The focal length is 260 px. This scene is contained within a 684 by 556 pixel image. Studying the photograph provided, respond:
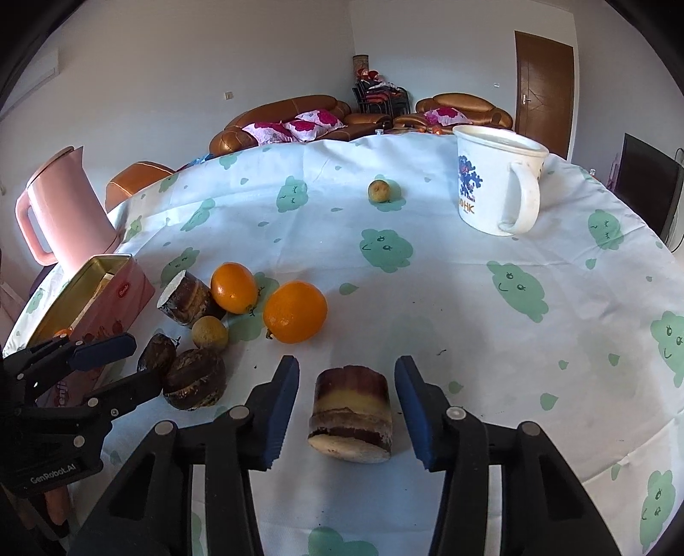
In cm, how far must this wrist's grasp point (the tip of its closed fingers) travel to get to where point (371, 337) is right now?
3.6

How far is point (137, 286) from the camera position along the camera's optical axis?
0.200 metres

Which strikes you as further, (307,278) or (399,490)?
(307,278)

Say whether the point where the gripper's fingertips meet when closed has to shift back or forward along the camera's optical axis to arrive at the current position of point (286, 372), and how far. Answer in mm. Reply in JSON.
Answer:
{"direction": "back", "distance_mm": 26}

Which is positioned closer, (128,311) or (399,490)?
(399,490)

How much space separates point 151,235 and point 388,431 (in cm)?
42.8

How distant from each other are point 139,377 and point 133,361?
0.078 m

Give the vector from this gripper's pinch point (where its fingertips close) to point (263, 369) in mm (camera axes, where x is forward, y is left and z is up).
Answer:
(22, 52, -9)

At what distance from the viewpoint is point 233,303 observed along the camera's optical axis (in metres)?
0.172

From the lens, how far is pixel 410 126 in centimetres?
267.5

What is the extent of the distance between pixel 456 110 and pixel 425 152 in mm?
3301

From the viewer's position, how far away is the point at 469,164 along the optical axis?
200 mm

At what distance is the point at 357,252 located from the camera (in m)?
0.222

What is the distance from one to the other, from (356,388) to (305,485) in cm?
6.0

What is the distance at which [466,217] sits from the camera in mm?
242

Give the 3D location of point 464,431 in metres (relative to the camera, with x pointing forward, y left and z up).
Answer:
(0.065, -0.035, -0.041)

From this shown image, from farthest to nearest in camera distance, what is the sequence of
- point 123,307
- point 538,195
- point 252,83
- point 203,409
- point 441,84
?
point 441,84, point 252,83, point 123,307, point 538,195, point 203,409

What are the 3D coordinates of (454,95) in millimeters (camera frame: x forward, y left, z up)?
(2594, -1501, 2728)

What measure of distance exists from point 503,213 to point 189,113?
9.458ft

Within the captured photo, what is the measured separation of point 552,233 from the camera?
0.210m

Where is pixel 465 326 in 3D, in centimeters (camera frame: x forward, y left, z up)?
(15.7, -7.8, -2.0)

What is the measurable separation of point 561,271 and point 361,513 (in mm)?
240

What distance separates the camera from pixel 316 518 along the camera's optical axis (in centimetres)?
8.8

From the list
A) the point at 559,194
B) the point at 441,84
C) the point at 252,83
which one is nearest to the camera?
the point at 559,194

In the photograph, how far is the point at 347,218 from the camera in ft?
0.881

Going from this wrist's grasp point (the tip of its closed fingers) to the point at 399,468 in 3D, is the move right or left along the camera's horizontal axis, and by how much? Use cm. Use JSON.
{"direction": "right", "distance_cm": 2.4}
